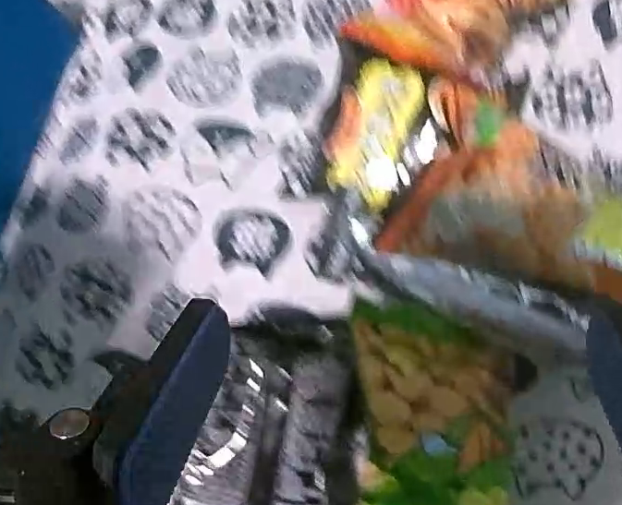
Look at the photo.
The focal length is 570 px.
Query: What depth does the camera see the green snack bag at pixel [423, 455] at in cm? Number only.
Result: 18.9
Query: Out of pixel [186, 144] and pixel [548, 480], which is closer in?
Result: pixel [548, 480]
Query: Looking at this photo, what's the depth of pixel [612, 24] in cm? Number only.
Result: 24.2
Query: How much greater is the camera distance to pixel [197, 480] than to pixel [436, 222] in cm? Number only.
Result: 3.2
Query: Pixel [96, 221] or pixel [411, 289], farther from camera?
Result: pixel [96, 221]
